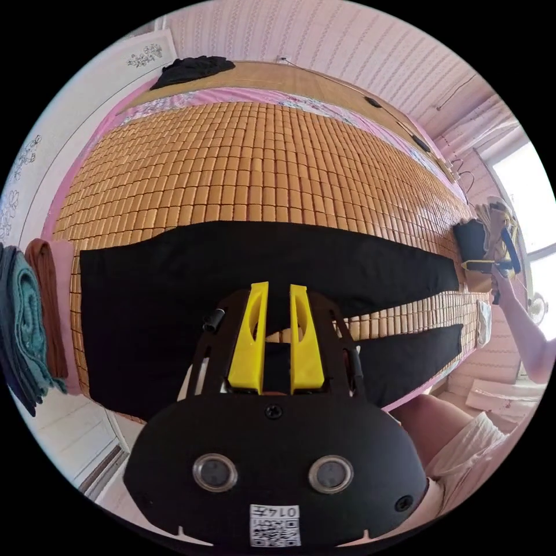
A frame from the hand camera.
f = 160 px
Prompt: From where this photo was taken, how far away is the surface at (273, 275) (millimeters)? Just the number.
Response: 255

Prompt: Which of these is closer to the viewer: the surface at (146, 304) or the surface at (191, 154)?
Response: surface at (146, 304)

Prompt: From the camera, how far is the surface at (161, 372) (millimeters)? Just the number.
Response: 187

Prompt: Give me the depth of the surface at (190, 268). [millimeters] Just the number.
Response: 224

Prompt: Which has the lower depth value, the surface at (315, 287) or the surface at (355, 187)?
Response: surface at (315, 287)

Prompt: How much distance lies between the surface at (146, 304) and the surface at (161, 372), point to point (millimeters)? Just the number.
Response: 107

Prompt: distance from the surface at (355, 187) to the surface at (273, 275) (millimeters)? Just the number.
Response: 319

